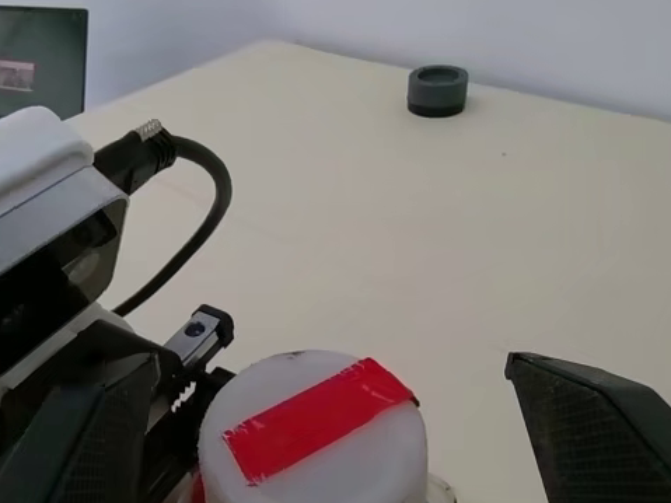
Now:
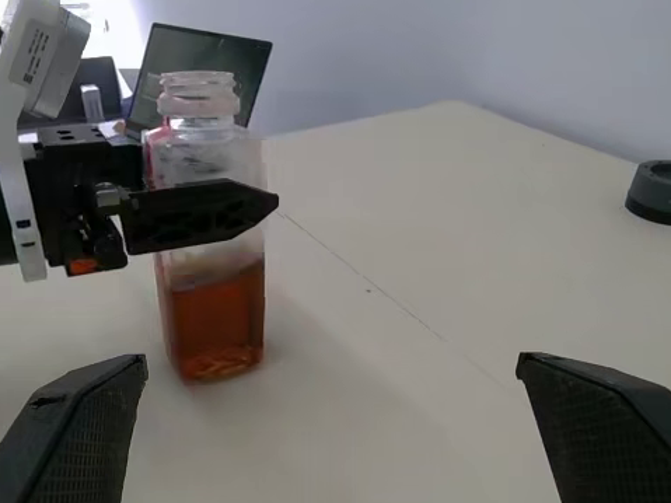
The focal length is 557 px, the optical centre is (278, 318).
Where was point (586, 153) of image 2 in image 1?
[377, 68]
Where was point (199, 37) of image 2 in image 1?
[10, 12]
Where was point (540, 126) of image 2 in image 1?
[339, 50]
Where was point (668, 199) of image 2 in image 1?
[434, 98]
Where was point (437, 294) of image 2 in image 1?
[270, 210]
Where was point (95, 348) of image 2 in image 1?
hidden
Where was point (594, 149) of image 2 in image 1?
[385, 63]
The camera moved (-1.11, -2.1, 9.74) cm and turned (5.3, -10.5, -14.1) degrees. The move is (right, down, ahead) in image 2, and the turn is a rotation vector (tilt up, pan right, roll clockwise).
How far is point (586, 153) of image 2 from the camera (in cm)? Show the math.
Match in image 1: (377, 68)
Lens distortion: small
Corrected for the turn = (377, 68) rotated by (-5.3, 10.5, 14.1) degrees = (535, 159)
Parallax in x = 535 - 586 = -51 px
Pixels from centre = 535 - 278 = 257 px
Depth = (focal length * move right - pixels from centre * move ahead) / parallax = (557 * (-1.11) - 257 * 9.74) / (-51) = (-618.27 - 2503.18) / (-51) = -3121.45 / (-51) = 61.2 cm
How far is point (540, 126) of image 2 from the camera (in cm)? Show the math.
Match in image 1: (339, 50)
Lens distortion: small
Corrected for the turn = (339, 50) rotated by (-5.3, 10.5, 14.1) degrees = (499, 135)
Parallax in x = 499 - 540 = -41 px
Pixels from centre = 499 - 278 = 221 px
Depth = (focal length * move right - pixels from centre * move ahead) / parallax = (557 * (-1.11) - 221 * 9.74) / (-41) = (-618.27 - 2152.54) / (-41) = -2770.81 / (-41) = 67.6 cm
